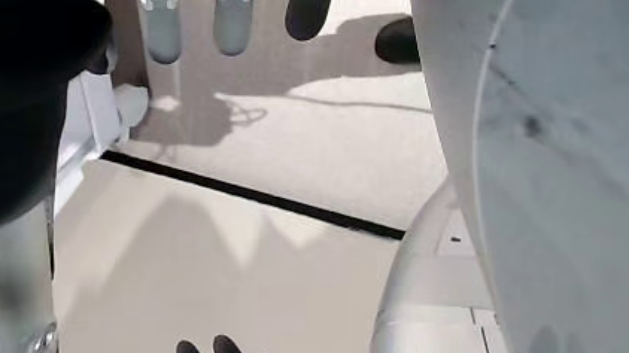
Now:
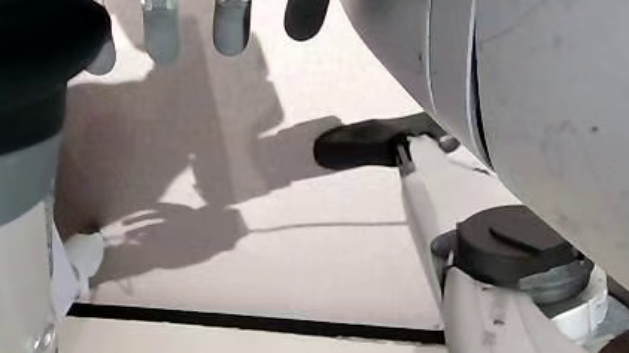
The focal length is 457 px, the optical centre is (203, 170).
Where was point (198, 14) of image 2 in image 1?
out of view
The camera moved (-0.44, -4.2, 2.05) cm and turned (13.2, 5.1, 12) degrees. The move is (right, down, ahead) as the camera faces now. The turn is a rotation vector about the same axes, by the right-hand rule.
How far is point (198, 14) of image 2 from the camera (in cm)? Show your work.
In image 1: out of view, so can't triangulate
Estimated depth ≈ 67.6 cm
